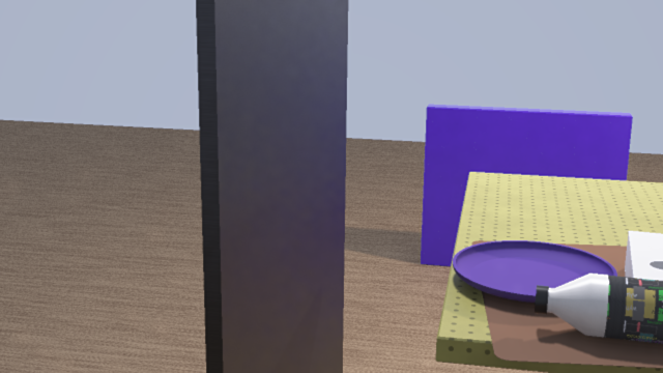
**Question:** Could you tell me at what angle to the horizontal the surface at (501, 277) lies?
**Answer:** approx. 0 degrees

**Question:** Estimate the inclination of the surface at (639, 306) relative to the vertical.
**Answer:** approx. 28 degrees

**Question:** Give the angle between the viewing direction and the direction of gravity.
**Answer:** approx. 75 degrees

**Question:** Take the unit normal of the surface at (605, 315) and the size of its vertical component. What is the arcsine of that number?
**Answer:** approx. 4 degrees

